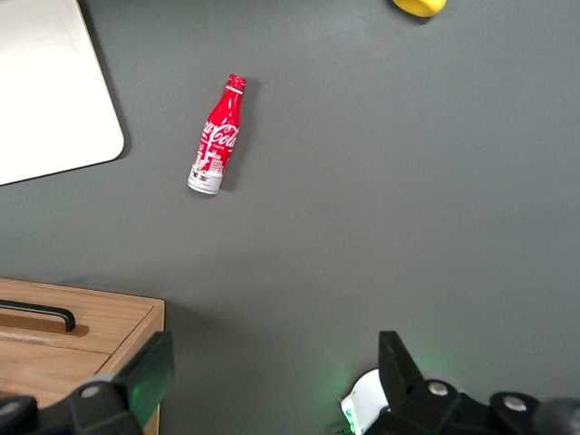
length of the bottle ... 18.8 centimetres
the bottle camera range ... 53.1 centimetres
the bottle width (real) ... 5.2 centimetres
